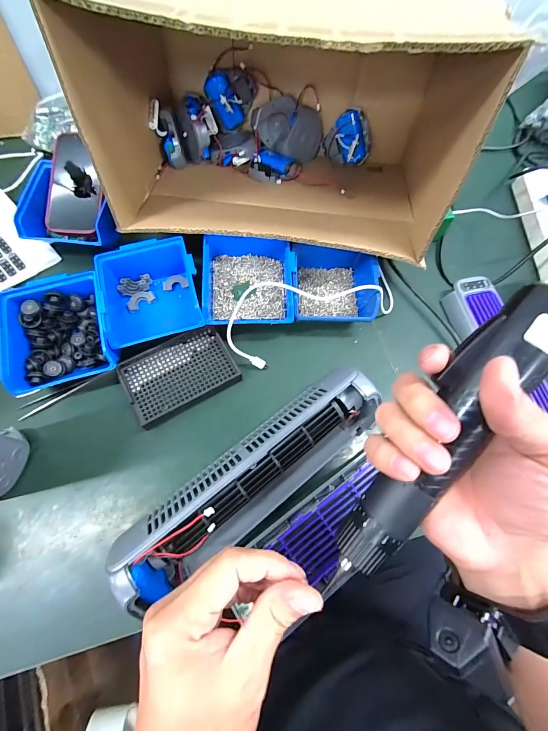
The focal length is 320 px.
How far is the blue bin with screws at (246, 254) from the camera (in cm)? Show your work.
Opposite edges: (202, 279), (291, 279)
Actual size ≈ 12.2 cm
Size in the image = 291 - 202 = 89 px
Depth = focal length * actual size / size in the image = 320 * 12.2 / 89 = 43.9 cm
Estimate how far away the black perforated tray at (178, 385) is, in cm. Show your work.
Opposite edges: (129, 399), (228, 349)
Actual size ≈ 14.2 cm
Size in the image = sqrt((228 - 129)^2 + (399 - 349)^2) = 111 px
Depth = focal length * actual size / size in the image = 320 * 14.2 / 111 = 40.9 cm
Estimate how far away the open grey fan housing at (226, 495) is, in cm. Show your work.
Opposite edges: (117, 600), (378, 393)
Actual size ≈ 34.7 cm
Size in the image = sqrt((378 - 117)^2 + (600 - 393)^2) = 333 px
Depth = focal length * actual size / size in the image = 320 * 34.7 / 333 = 33.3 cm
